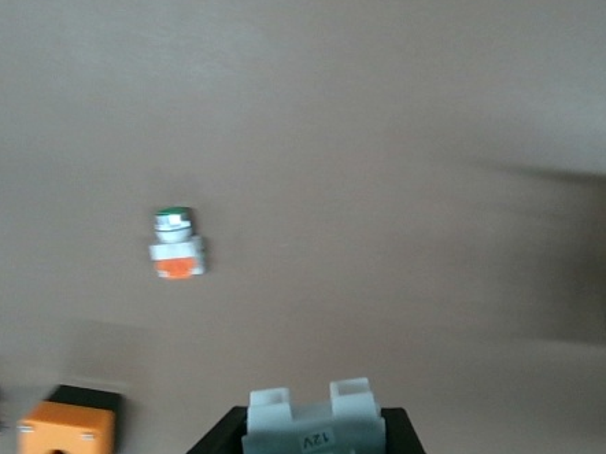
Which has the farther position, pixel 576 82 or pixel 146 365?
pixel 146 365

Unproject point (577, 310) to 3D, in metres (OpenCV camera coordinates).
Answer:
(0.277, 0.084, 0.509)

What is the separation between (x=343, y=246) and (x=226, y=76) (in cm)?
18.6

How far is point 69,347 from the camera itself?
1.830 ft

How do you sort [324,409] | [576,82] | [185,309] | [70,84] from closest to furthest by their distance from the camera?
1. [324,409]
2. [576,82]
3. [70,84]
4. [185,309]

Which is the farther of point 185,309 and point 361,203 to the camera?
point 185,309

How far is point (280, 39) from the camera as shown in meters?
0.468

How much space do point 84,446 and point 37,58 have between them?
0.357 meters

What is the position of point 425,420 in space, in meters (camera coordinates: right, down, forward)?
(0.132, 0.207, 0.551)

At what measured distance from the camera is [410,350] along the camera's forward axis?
53.2 cm

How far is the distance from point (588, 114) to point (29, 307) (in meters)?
0.568

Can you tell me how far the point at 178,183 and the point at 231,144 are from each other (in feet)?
0.201

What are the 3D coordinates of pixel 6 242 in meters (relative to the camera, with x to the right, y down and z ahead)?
(-0.284, 0.015, 0.533)

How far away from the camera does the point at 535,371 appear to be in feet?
1.734

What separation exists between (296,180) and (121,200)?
16.6 cm

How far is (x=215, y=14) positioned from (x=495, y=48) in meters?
0.243

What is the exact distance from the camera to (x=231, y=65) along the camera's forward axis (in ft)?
1.562

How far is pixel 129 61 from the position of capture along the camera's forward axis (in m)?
0.482

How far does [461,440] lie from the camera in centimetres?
55.5

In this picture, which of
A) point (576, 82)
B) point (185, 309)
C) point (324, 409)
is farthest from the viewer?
point (185, 309)

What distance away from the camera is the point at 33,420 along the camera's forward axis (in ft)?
1.681

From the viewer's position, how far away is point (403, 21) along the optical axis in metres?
0.456
